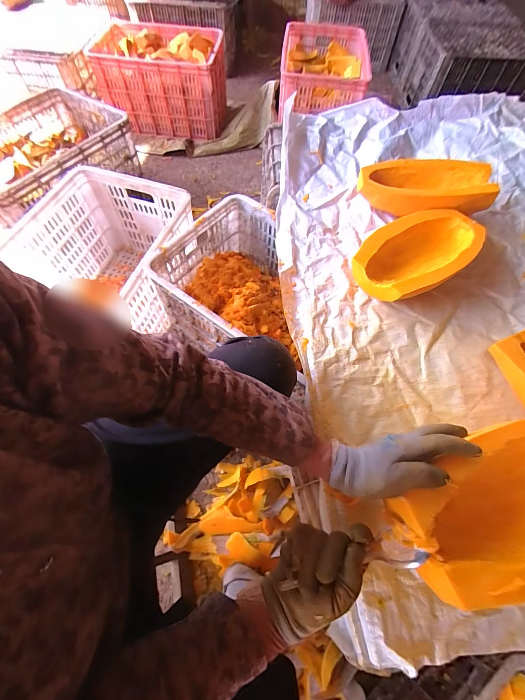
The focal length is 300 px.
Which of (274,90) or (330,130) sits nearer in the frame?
(330,130)

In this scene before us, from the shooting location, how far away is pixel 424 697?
0.457 m

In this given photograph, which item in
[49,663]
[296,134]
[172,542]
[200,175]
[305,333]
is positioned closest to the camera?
[49,663]

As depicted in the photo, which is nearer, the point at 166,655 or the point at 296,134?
the point at 166,655

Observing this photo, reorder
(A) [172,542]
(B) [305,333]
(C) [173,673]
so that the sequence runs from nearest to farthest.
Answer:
(C) [173,673] < (B) [305,333] < (A) [172,542]

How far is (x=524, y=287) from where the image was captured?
0.595m

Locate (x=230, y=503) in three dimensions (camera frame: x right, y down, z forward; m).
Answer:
(-0.076, 0.361, 0.707)

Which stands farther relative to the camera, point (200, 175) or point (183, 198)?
point (200, 175)

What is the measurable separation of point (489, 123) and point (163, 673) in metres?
1.248

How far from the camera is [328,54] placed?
4.394 feet

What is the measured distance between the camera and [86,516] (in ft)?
0.810

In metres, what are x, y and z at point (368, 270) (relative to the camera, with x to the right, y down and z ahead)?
(0.200, -0.151, 0.567)

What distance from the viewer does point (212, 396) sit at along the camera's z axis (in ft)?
1.083

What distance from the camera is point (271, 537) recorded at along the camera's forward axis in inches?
26.43

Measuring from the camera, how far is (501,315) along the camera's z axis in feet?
1.846

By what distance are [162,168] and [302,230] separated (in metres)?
1.036

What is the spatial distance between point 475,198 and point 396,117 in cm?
41.7

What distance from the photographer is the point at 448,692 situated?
0.436 metres

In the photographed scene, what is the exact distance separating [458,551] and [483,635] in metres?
0.122

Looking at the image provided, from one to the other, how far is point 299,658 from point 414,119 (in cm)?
129.4

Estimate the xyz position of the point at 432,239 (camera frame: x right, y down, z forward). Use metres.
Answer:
(0.339, -0.220, 0.598)

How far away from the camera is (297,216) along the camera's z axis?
2.184ft

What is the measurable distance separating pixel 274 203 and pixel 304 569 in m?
0.761
